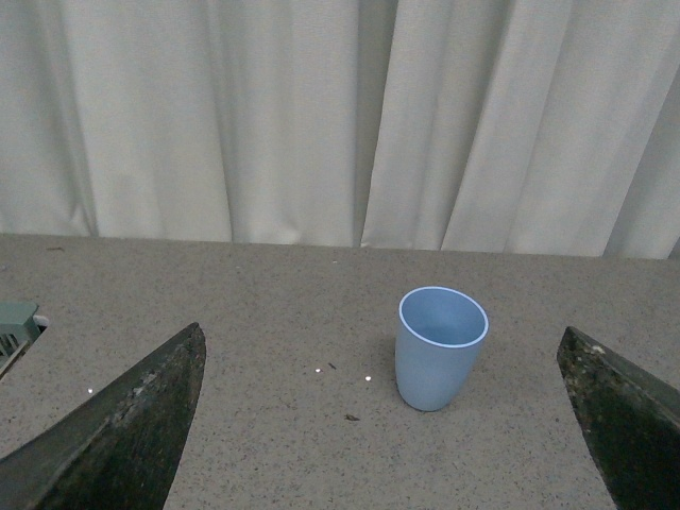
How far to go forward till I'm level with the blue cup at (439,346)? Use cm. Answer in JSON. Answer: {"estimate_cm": 18.6}
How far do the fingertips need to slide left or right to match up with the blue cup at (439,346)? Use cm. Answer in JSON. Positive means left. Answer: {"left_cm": -7.2}
